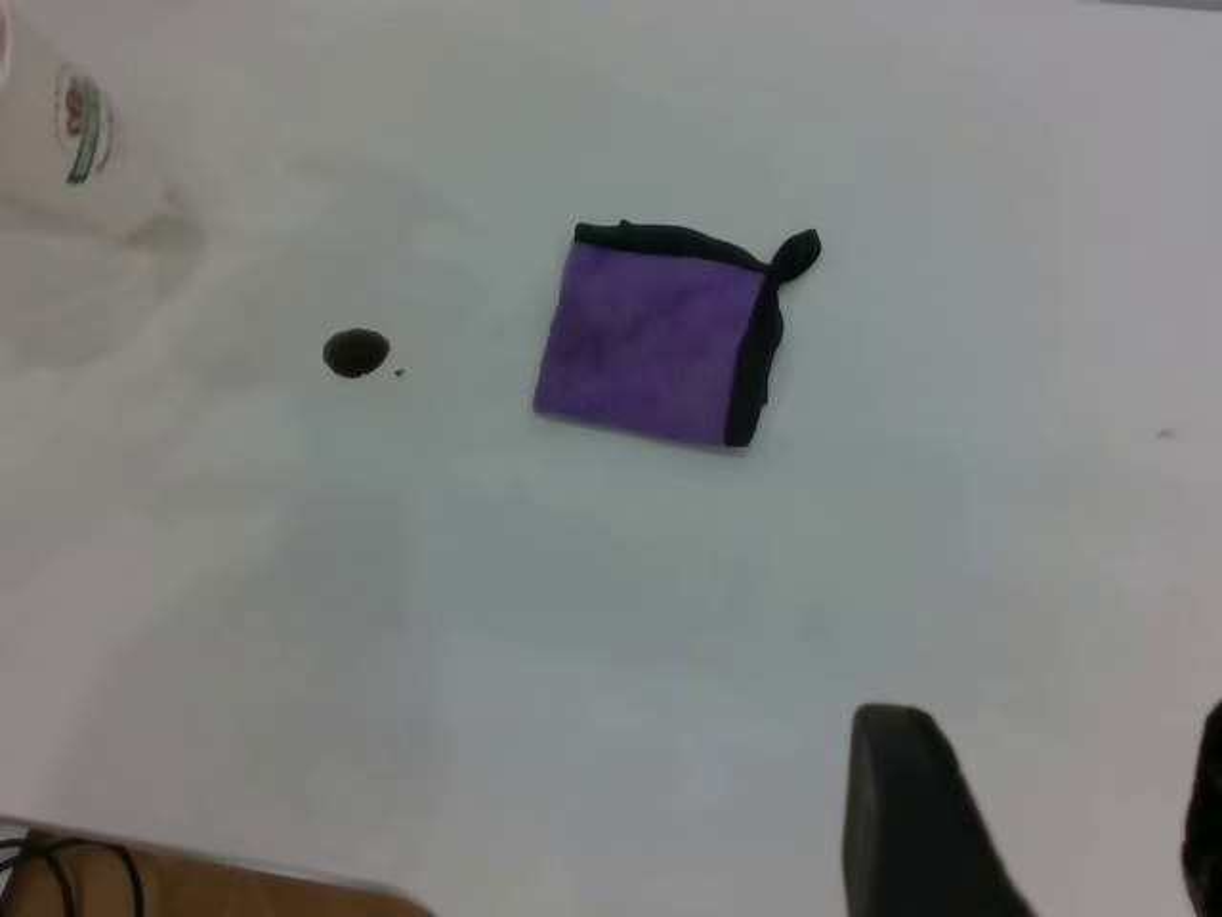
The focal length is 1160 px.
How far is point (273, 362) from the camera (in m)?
0.598
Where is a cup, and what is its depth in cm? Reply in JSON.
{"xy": [73, 161], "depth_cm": 53.9}
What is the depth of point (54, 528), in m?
0.551
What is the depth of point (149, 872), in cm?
47.0
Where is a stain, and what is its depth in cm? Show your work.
Location: (354, 352)
Opposite edges: (323, 353), (388, 353)
Span in pixels = 388 - 323 = 65 px
Actual span ≈ 3.4 cm
Distance = focal length · actual span / span in pixels = 1160 · 3.4 / 65 = 60.7 cm
